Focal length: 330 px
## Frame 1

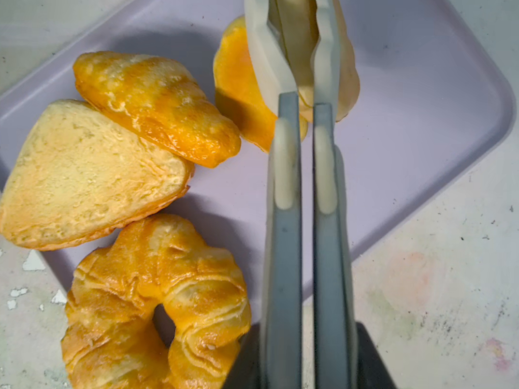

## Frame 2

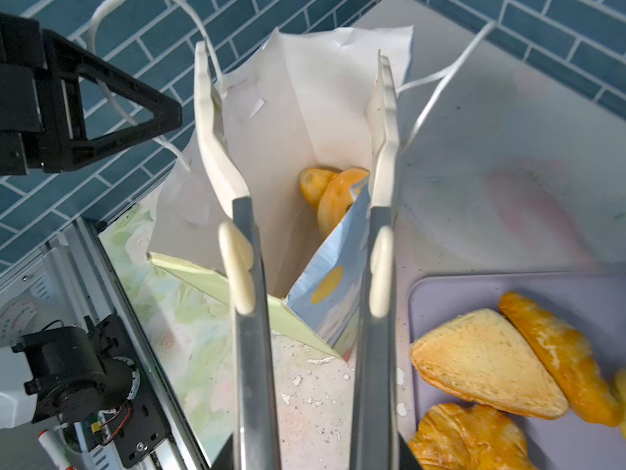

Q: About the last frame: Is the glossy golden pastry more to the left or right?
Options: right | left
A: right
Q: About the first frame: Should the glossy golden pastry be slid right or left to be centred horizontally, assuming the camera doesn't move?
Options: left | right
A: right
